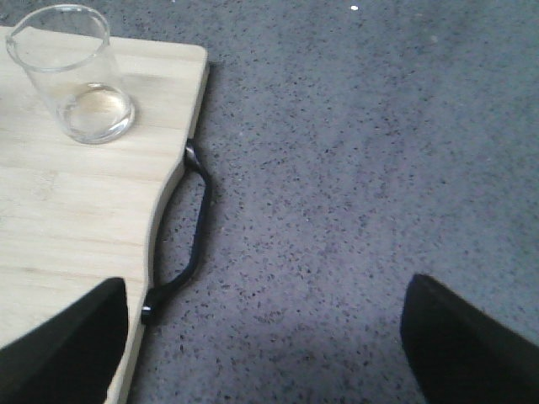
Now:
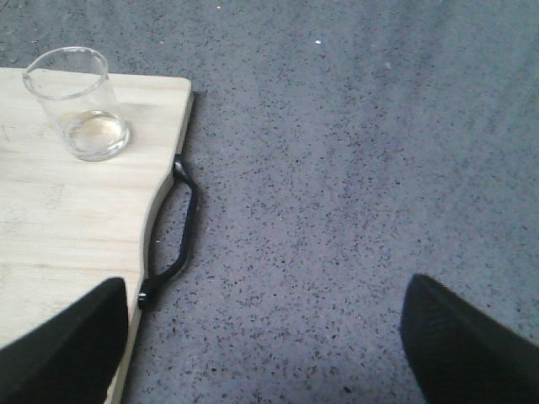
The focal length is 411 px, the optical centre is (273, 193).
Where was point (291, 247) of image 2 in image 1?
[318, 254]
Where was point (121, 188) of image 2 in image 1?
[124, 178]
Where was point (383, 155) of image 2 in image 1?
[427, 147]
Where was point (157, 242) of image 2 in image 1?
[163, 243]
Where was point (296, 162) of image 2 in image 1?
[326, 152]
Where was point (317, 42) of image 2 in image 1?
[354, 8]
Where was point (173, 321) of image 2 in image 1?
[181, 337]
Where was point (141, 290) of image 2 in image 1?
[145, 303]
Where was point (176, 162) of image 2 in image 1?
[188, 148]
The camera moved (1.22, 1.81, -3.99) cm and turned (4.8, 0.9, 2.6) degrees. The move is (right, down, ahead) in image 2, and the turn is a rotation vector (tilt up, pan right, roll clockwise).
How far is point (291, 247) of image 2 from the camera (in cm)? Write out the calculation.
Match in image 1: (318, 254)
Lens distortion: small
With the camera's turn undone = (318, 254) rotated by (-4.8, -0.9, -2.6) degrees = (316, 288)
Disparity in y = 288 - 247 = 41 px
Pixels from centre = 288 - 193 = 95 px
Depth = (focal length * move down - pixels from centre * move ahead) / disparity = (411 * 1.81 - 95 * (-3.99)) / 41 = (743.91 - (-379.05)) / 41 = 1122.96 / 41 = 27.4 cm
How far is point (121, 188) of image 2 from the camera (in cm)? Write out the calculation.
Match in image 1: (124, 178)
Lens distortion: small
With the camera's turn undone = (124, 178) rotated by (-4.8, -0.9, -2.6) degrees = (117, 219)
Disparity in y = 219 - 188 = 31 px
Pixels from centre = 219 - 193 = 26 px
Depth = (focal length * move down - pixels from centre * move ahead) / disparity = (411 * 1.81 - 26 * (-3.99)) / 31 = (743.91 - (-103.74)) / 31 = 847.65 / 31 = 27.3 cm
